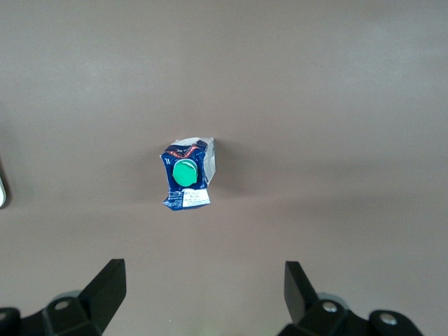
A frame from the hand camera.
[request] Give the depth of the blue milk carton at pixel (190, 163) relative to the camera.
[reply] 13.6 inches
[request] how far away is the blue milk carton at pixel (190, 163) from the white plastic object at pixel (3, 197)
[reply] 18.0 inches
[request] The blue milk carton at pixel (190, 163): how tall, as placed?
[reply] 7.9 inches
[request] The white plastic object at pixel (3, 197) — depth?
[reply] 21.4 inches
